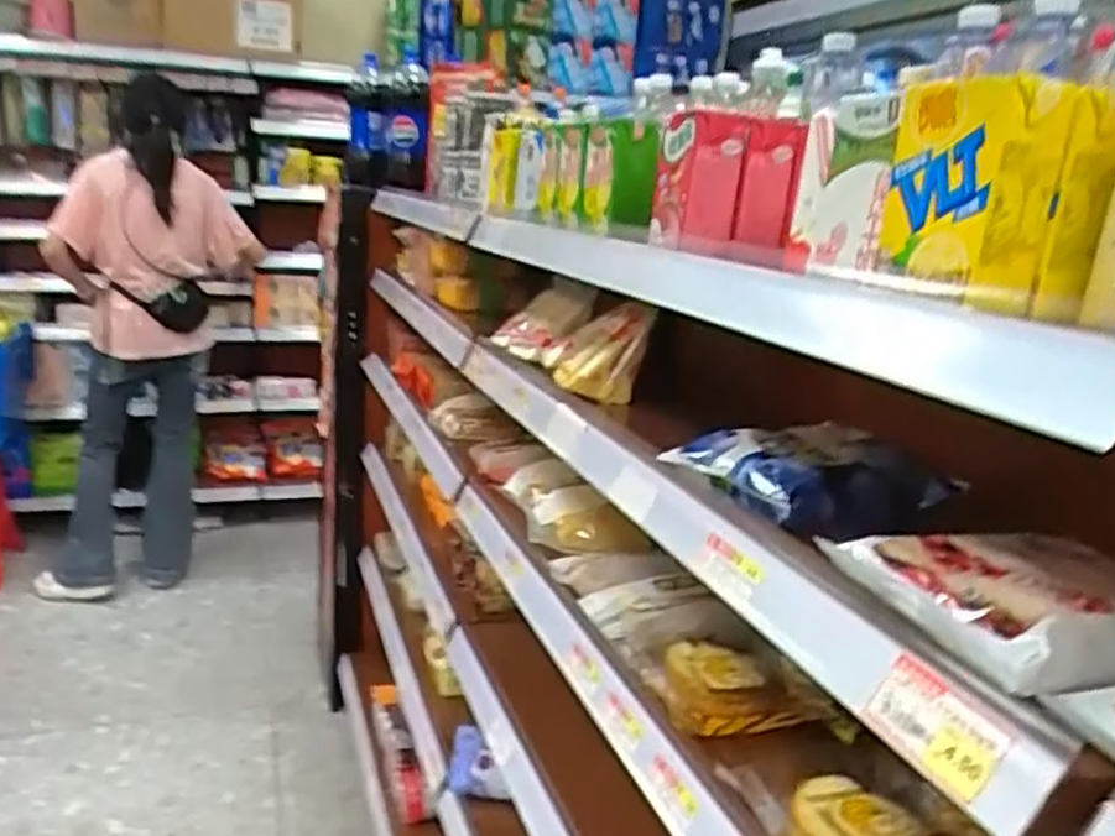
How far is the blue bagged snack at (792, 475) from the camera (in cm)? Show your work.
Endpoints: (658, 458), (966, 491)
Physical size ≈ 23.5 cm
Size in the image = √((966 - 658)² + (491 - 458)²) = 310 px
Focal length ≈ 850 px
Distance from the camera = focal length × physical size / size in the image = 850 × 23.5 / 310 = 64.4 cm
